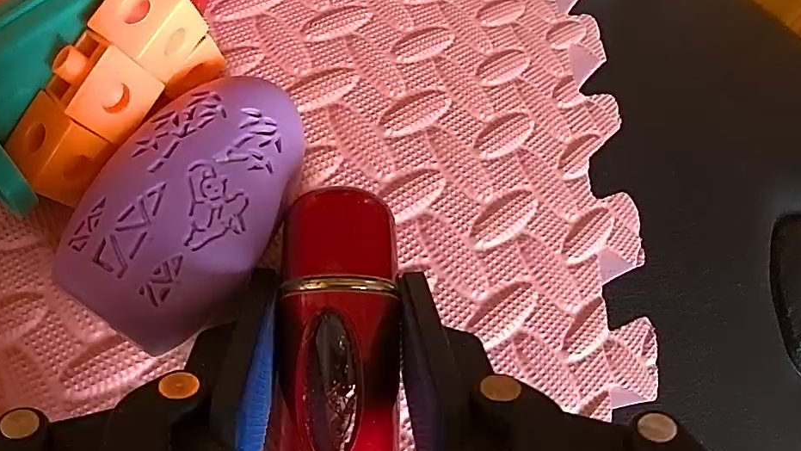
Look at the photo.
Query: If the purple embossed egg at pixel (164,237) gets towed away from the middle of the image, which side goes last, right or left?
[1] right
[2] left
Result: [1]
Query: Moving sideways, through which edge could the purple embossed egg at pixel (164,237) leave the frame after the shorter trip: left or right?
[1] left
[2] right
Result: [1]
